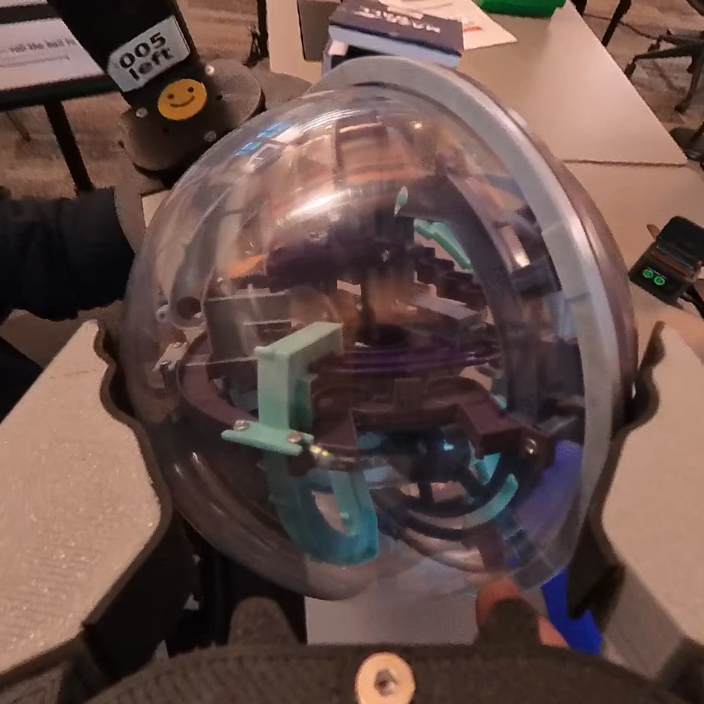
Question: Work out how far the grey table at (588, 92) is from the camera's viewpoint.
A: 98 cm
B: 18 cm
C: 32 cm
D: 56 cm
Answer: A

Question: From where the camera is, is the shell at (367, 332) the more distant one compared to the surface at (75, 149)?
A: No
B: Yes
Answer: A

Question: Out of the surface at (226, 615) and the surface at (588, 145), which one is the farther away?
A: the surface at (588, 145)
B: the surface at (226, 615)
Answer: A

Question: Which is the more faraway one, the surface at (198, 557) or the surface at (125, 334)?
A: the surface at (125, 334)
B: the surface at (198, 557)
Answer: B

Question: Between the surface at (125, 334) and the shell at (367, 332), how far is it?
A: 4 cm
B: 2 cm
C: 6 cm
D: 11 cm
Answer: C

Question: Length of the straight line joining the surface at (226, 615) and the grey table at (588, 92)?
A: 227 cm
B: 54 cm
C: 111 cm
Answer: C

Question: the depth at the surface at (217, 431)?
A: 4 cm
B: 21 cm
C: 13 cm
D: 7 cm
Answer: C

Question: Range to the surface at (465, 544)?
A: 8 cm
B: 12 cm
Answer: B

